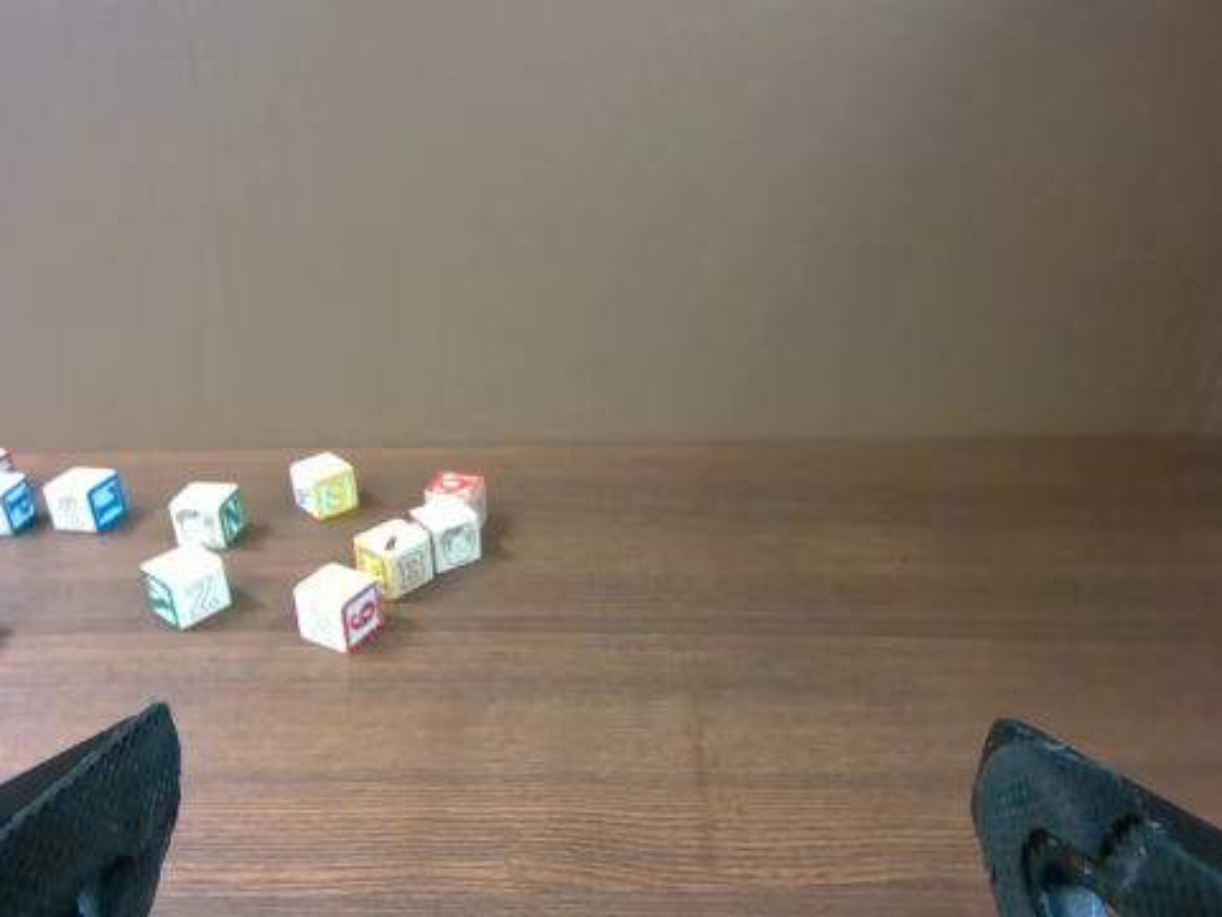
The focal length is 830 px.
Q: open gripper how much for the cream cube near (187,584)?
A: roughly 39 mm
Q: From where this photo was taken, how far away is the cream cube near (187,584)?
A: roughly 424 mm
